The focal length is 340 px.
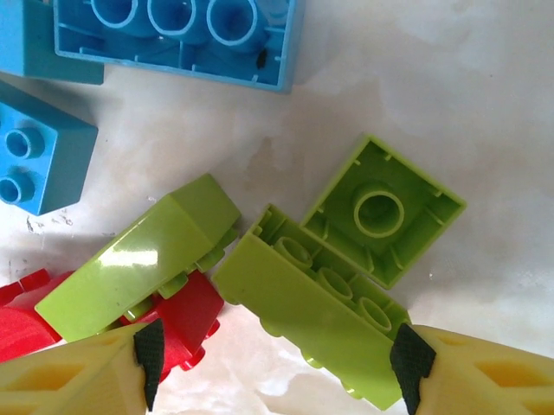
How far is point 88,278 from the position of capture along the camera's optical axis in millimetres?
105

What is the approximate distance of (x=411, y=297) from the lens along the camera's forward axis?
11.9 centimetres

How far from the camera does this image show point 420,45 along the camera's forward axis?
98 mm

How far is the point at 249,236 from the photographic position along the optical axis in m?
0.094

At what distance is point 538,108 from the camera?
9.7cm

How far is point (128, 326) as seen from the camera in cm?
8.4

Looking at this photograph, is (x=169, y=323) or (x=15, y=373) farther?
(x=169, y=323)

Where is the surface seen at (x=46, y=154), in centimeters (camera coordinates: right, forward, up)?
(-7.3, 10.7, 1.8)

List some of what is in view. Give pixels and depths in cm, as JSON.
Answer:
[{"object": "long lime brick", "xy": [312, 321], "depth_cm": 10.0}, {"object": "red brick", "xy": [191, 316], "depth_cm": 11.6}, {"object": "upturned blue brick", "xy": [174, 35], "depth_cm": 8.6}, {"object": "square lime brick", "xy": [385, 212], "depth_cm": 10.2}]

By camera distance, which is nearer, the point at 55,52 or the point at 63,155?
the point at 55,52

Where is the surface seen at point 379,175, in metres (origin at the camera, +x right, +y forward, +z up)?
(0.031, 0.103, 0.011)

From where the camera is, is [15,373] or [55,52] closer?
[15,373]

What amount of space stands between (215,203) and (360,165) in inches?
1.86

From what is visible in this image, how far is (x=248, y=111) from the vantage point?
11.1 cm

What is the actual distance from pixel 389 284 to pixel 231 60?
0.262 ft

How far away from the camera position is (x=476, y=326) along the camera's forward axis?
11.8 centimetres

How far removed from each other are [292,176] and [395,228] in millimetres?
38

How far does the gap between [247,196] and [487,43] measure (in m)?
0.085
